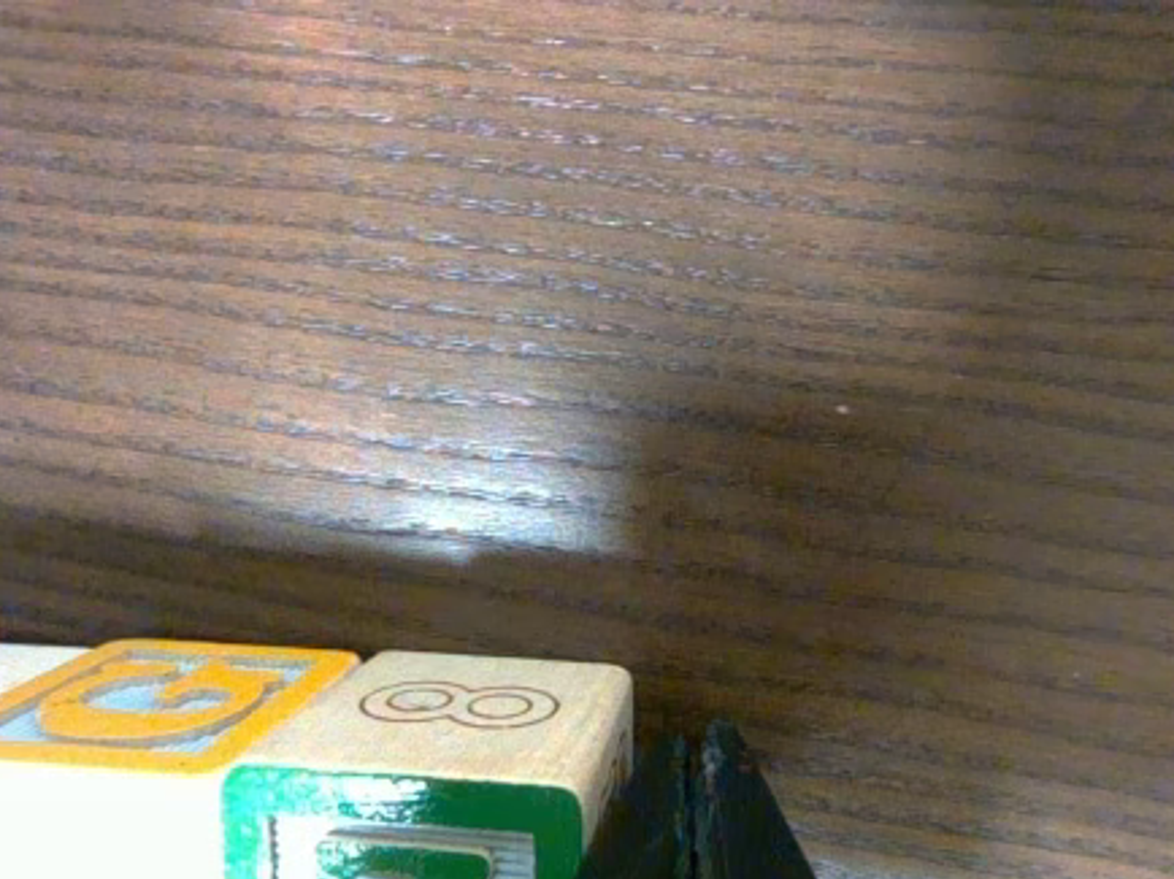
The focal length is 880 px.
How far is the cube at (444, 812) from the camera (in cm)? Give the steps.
Real size: about 3.0 cm
Opposite edges: (225, 812), (599, 812)
Apparent size = 599 - 225 = 374 px
Distance = focal length * real size / apparent size = 880 * 3.0 / 374 = 7.1 cm
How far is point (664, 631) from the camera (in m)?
0.097
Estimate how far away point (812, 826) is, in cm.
9.7
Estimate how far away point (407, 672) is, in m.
0.092
